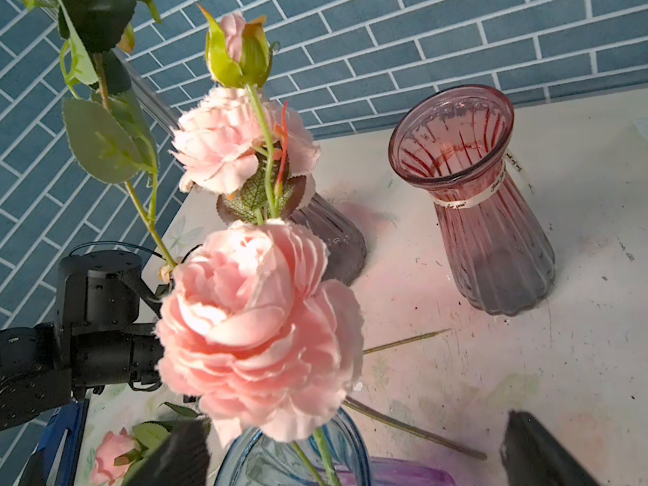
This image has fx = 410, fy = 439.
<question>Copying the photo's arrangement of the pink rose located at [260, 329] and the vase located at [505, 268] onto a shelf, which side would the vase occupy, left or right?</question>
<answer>right</answer>
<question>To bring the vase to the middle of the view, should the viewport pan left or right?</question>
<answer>right</answer>
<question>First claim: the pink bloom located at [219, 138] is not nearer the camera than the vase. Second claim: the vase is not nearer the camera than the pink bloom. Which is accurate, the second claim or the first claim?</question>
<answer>the second claim</answer>
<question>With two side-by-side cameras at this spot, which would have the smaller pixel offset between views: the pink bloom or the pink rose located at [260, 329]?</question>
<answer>the pink bloom</answer>
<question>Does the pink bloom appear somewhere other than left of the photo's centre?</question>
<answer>no</answer>
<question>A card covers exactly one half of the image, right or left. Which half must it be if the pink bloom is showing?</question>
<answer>right</answer>
